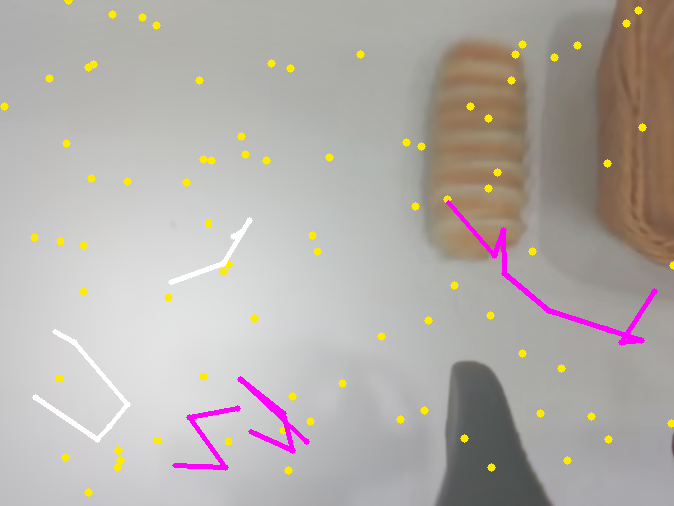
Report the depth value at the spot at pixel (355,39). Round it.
About 18 inches
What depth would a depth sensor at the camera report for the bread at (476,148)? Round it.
About 16 inches
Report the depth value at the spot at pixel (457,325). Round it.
About 17 inches
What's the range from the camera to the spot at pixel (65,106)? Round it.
About 17 inches
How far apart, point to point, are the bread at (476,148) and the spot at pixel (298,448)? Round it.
About 9 inches
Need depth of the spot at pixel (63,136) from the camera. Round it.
About 17 inches
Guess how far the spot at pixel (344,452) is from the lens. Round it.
About 16 inches
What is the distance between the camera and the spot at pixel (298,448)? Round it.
About 16 inches
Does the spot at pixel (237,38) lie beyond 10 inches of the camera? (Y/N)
Y
